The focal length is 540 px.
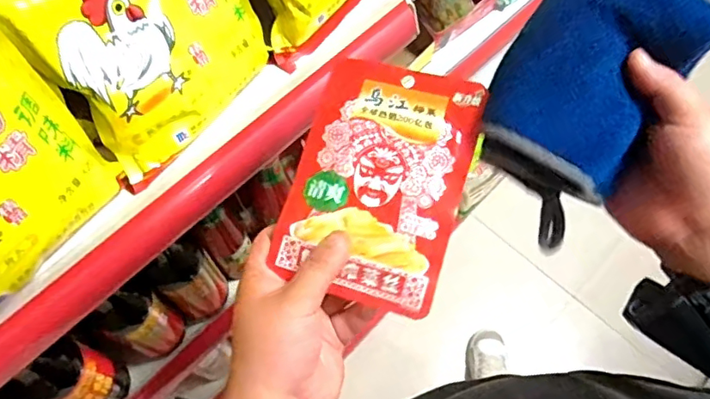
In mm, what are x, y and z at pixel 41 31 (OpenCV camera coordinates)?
(-201, -108, 349)

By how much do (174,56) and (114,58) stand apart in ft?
0.137

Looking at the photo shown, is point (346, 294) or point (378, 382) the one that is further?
point (378, 382)

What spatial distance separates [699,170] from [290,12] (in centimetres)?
32.5

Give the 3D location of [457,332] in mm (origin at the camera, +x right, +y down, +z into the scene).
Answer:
(283, 366, 1500)

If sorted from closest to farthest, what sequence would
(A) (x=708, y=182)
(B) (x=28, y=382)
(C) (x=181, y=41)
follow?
1. (A) (x=708, y=182)
2. (C) (x=181, y=41)
3. (B) (x=28, y=382)

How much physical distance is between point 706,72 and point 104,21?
1943 mm

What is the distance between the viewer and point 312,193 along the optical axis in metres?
0.369

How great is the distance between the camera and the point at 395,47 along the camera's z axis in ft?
1.733

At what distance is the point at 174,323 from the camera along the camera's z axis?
26.09 inches

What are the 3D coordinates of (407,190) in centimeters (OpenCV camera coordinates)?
(3.4, -0.6, 36.0)

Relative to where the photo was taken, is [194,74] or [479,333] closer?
[194,74]

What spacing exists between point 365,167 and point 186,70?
16.0cm

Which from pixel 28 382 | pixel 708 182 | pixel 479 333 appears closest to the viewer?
pixel 708 182

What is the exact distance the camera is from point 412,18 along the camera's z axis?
52.5cm

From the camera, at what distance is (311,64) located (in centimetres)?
48.6

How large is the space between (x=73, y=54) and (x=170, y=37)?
6.6cm

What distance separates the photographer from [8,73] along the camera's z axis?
339 millimetres

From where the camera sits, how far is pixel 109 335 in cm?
57.0

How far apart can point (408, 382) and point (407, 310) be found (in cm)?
119.7

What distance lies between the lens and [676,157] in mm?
324

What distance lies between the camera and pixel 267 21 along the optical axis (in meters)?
0.471

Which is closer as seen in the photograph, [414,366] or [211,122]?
[211,122]
